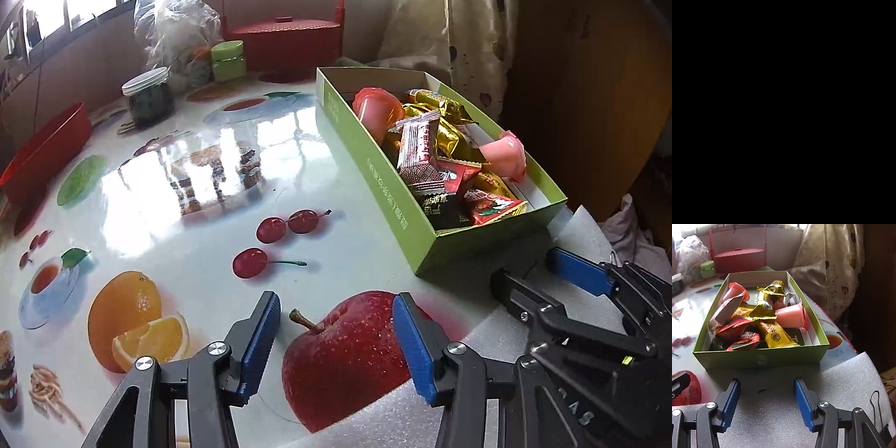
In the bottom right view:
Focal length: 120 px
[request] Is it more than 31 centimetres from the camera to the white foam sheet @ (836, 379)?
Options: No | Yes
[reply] No
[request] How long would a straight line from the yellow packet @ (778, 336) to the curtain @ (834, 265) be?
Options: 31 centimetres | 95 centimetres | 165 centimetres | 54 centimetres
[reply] 54 centimetres
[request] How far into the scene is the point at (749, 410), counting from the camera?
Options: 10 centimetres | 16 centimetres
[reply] 10 centimetres
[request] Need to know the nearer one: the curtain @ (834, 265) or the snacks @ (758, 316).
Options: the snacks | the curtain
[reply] the snacks
